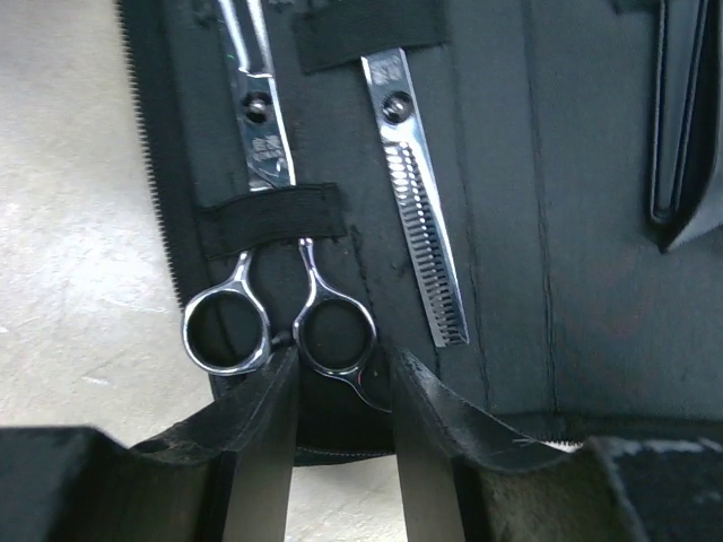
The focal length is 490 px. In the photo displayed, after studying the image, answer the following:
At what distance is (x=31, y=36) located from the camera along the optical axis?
0.14 metres

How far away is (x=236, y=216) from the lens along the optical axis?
13.9 cm

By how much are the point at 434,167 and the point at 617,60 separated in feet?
0.18

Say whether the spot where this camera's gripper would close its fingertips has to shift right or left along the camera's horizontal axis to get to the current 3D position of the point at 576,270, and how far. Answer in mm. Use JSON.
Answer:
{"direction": "right", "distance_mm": 67}

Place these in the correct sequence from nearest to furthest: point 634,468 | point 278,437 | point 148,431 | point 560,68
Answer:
point 634,468 → point 278,437 → point 560,68 → point 148,431

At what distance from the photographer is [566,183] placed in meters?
0.14

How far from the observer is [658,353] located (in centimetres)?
14.7

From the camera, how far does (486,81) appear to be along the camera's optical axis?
0.14 metres

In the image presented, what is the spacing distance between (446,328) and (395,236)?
0.104ft

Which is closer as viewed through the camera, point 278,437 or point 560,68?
point 278,437

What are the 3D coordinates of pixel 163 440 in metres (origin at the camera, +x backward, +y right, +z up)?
(-0.075, -0.031, -0.026)

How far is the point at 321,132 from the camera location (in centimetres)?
13.8

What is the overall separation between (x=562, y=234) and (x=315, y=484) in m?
0.11

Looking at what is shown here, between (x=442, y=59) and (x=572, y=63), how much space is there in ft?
0.11

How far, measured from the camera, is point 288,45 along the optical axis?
0.13 meters

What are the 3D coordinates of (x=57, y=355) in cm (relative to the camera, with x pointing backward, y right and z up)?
(-15.1, -9.6, -2.6)

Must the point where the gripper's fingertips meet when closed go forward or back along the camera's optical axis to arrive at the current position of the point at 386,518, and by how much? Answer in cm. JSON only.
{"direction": "forward", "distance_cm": 2.0}

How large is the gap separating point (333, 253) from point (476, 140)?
5.1cm

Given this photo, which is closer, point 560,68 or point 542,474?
point 542,474

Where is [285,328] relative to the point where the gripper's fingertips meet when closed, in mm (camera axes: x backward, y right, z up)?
(0, -18, 11)

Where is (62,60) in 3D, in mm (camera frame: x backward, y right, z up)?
(-138, -85, 60)

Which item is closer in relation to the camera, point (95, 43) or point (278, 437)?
point (278, 437)

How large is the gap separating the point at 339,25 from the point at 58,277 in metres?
0.11

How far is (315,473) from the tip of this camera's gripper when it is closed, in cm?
4.4

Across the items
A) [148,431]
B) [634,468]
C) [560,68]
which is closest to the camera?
[634,468]

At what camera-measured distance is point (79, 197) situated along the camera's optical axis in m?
0.14

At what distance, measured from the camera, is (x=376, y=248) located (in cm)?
14.5
